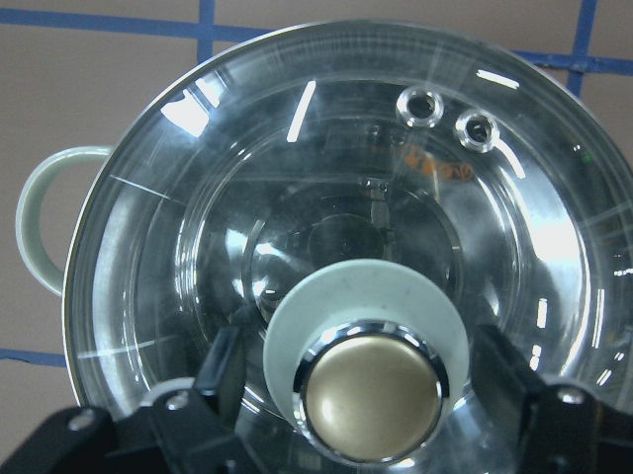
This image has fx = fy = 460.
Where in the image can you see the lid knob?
x=370, y=396
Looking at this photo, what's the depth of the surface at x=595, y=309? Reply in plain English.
It's roughly 18.8 cm from the lens.
